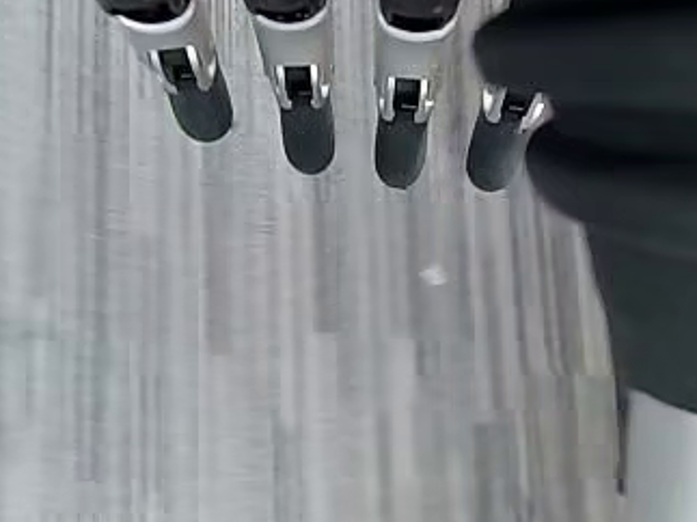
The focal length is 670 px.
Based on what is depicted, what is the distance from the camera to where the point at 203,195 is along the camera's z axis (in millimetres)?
676

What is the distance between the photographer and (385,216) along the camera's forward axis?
2.561ft

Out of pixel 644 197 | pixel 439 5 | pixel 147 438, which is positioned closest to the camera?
pixel 644 197

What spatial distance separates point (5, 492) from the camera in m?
0.53

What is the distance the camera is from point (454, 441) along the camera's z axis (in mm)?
756

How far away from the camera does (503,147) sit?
15.9 centimetres

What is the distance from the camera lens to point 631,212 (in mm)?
62

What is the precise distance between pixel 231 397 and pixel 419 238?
0.974 ft

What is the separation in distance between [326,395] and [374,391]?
2.32 inches

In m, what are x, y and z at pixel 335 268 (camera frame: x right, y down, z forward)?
(-0.013, 0.010, 0.731)

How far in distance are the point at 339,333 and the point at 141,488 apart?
0.25 meters

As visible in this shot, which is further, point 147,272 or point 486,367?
point 486,367

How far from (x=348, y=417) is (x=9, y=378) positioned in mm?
320

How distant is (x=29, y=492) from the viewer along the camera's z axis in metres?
0.54

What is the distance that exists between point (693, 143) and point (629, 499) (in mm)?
50

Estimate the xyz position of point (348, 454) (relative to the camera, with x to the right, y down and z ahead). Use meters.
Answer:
(0.001, 0.201, 0.686)

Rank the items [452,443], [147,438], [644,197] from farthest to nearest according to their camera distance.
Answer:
[452,443] → [147,438] → [644,197]

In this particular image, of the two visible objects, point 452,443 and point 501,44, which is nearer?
point 501,44

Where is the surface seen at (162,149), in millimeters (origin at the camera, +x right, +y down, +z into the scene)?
(-175, -103, 667)

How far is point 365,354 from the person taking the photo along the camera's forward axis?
725mm

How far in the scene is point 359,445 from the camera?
694 mm

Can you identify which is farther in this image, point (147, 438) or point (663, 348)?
point (147, 438)

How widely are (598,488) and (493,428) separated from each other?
0.626 ft
